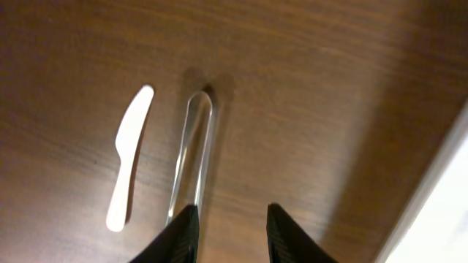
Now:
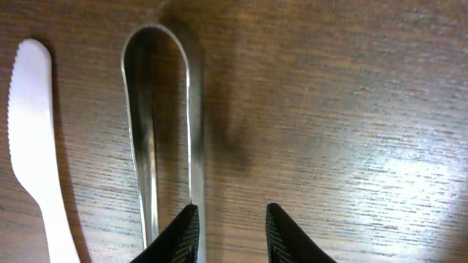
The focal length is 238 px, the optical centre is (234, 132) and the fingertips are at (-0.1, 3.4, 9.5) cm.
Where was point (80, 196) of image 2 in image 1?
[141, 161]
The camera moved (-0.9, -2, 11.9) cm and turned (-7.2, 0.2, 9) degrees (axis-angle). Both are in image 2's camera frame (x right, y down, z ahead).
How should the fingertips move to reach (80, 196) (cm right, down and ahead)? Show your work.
Same point in image 1: (141, 161)
Lens distortion: small
Corrected for the turn = (141, 161) rotated by (7.2, -0.2, -9) degrees = (144, 145)
Parallax in x = 144 − 80 = 64 px
Pixels from centre = 144 − 234 = -90 px
Depth = (focal length × move right − pixels from centre × move ahead) ÷ parallax = (238 × (-0.9) − (-90) × 11.9) ÷ 64 = (-214.2 − (-1071)) ÷ 64 = 856.8 ÷ 64 = 13.4 cm
Right of the camera ≈ -8.8 cm
Down from the camera ≈ 3.7 cm
Offset = (right, down, depth) − fingertips = (-8.8, 3.7, 13.4) − (-0.1, 3.4, 9.5) = (-8.7, 0.3, 3.9) cm
Would the fingertips close on that exact spot? no
